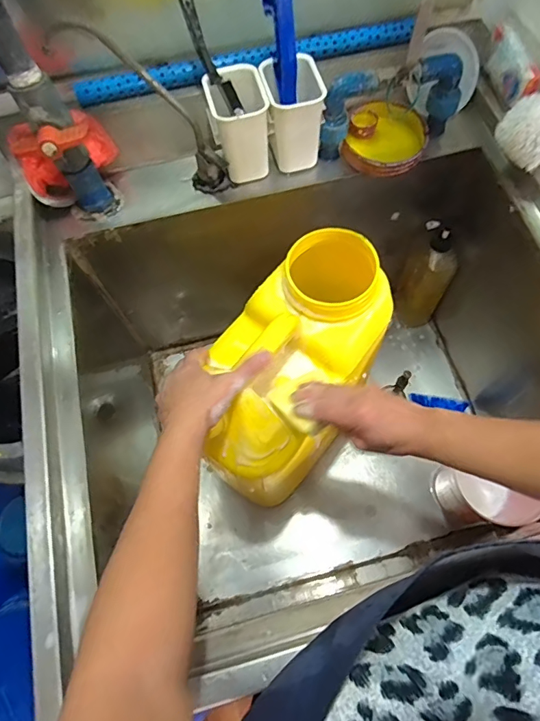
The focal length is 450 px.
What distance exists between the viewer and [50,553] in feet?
1.48

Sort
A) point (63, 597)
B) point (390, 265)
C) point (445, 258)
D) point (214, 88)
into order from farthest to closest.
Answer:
point (390, 265), point (445, 258), point (214, 88), point (63, 597)

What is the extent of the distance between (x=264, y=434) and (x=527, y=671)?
0.33 meters

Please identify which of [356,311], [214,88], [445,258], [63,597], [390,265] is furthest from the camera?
[390,265]

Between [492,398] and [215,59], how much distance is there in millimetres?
761

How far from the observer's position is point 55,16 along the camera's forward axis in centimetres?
62.7

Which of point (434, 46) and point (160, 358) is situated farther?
point (160, 358)

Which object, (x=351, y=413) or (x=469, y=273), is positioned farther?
(x=469, y=273)

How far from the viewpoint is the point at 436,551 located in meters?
0.81

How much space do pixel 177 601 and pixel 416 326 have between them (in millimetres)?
826

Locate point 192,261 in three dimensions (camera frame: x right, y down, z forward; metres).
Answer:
(-0.173, -0.223, 1.035)

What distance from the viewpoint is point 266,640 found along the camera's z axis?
0.43m

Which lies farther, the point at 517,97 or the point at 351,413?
the point at 517,97

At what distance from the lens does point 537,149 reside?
57.5 centimetres

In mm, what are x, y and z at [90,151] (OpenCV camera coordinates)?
(-240, -280, 628)

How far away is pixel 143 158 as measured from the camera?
2.256 ft

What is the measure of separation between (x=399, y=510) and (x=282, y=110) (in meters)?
0.70

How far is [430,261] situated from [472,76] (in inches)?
11.19

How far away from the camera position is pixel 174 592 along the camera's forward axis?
321 millimetres

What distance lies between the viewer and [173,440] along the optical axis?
0.41 metres

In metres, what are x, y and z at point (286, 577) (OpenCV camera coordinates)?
(0.032, 0.391, 0.810)

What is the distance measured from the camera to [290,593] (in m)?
0.80

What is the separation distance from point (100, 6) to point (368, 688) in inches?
28.62
